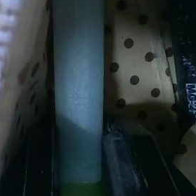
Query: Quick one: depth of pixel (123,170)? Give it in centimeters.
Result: 6.9 centimeters.
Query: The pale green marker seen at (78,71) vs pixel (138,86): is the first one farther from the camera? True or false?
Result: False.
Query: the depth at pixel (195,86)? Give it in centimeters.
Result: 9.8 centimeters.
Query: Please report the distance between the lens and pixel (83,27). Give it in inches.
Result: 3.1 inches.
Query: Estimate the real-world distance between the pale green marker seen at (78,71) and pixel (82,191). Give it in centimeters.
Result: 3.5 centimeters.
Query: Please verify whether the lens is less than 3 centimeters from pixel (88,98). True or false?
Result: False.
